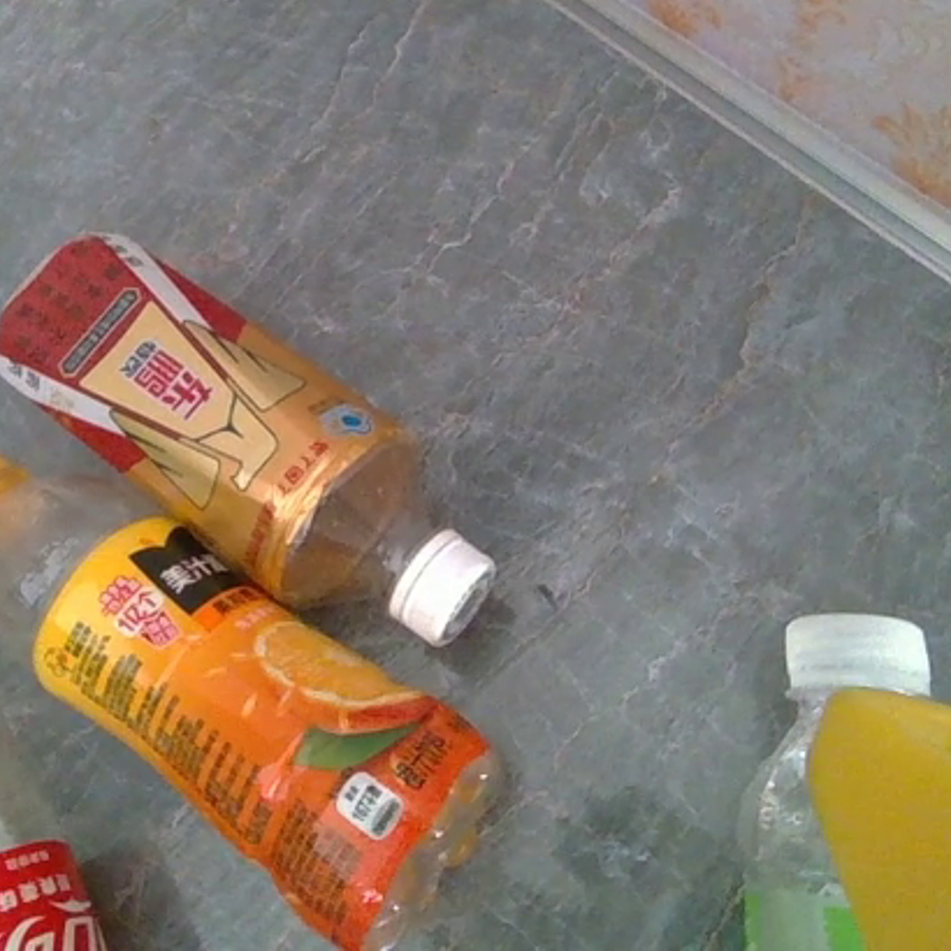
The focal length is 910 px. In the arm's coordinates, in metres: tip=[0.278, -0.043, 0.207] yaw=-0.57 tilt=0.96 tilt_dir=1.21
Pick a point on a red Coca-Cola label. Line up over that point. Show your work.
Red Coca-Cola label: pixel (17, 898)
Where the gripper would land: (551, 806)
Gap right in the picture ≈ -0.137 m
Gap up in the picture ≈ -0.024 m
Picture right, in the arm's axes = (cos(yaw), sin(yaw)) = (cos(-0.57), sin(-0.57)) = (0.842, -0.540)
Picture up, in the arm's axes = (-sin(yaw), cos(yaw)) = (0.540, 0.842)
Move = gap right × picture right + gap up × picture up = -0.137 × (0.842, -0.540) + (-0.024) × (0.540, 0.842) = (-0.128, 0.054) m
New position = tip + move = (0.278, -0.043) + (-0.128, 0.054) = (0.150, 0.011) m
Length of the move = √((-0.128)² + 0.054²) = 0.139 m
Already lined up (within 0.02 m)? 0.139 ≥ 0.02, so no
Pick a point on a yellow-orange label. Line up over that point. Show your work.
Yellow-orange label: pixel (321, 764)
Where the gripper would land: (551, 806)
Gap right in the picture ≈ -0.049 m
Gap up in the picture ≈ 0.008 m
Picture right, in the arm's axes = (cos(yaw), sin(yaw)) = (cos(-0.57), sin(-0.57)) = (0.842, -0.540)
Picture up, in the arm's axes = (-sin(yaw), cos(yaw)) = (0.540, 0.842)
Move = gap right × picture right + gap up × picture up = -0.049 × (0.842, -0.540) + 0.008 × (0.540, 0.842) = (-0.037, 0.033) m
New position = tip + move = (0.278, -0.043) + (-0.037, 0.033) = (0.241, -0.010) m
Length of the move = √((-0.037)² + 0.033²) = 0.050 m
Already lined up (within 0.02 m)? 0.050 ≥ 0.02, so no
